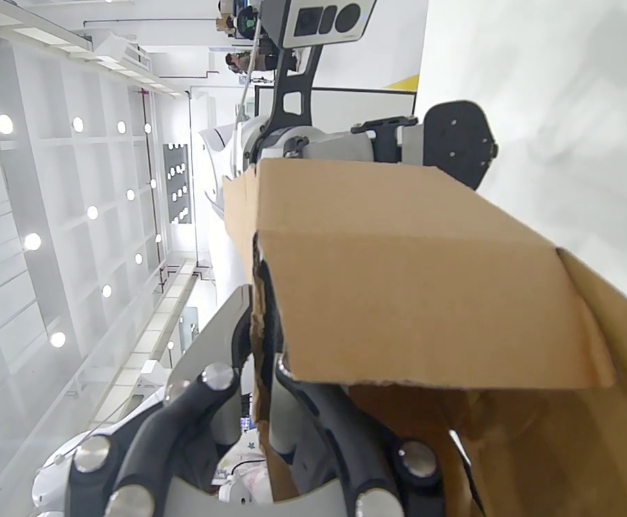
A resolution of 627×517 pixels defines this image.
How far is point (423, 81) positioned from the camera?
0.502m

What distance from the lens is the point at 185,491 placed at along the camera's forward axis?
0.183ft

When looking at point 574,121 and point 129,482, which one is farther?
point 574,121

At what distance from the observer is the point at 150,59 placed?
6.479 m

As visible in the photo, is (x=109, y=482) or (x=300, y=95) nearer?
(x=109, y=482)

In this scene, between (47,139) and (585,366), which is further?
(47,139)

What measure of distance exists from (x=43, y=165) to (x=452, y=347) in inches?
239.27

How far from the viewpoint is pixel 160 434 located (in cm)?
6.3

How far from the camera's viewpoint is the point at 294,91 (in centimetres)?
27.5

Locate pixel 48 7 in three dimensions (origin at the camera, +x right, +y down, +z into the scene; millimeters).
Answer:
(-3641, -3537, 4048)

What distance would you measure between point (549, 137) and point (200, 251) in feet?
23.458

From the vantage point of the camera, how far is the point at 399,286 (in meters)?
0.080

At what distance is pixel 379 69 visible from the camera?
2.442 m

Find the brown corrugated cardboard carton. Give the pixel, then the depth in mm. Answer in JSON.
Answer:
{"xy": [413, 277], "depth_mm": 83}

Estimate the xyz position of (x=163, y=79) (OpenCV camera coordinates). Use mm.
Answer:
(-3038, -3639, 6430)

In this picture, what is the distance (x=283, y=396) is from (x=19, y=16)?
218.87 inches

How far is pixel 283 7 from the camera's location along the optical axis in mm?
192

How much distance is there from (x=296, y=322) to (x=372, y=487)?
3.5cm
